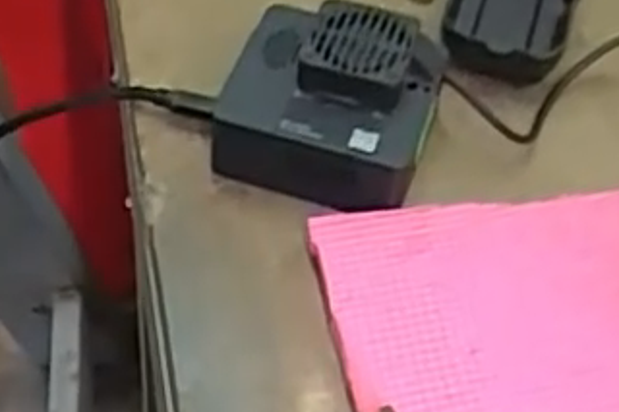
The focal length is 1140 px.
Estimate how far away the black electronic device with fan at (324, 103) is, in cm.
44.7
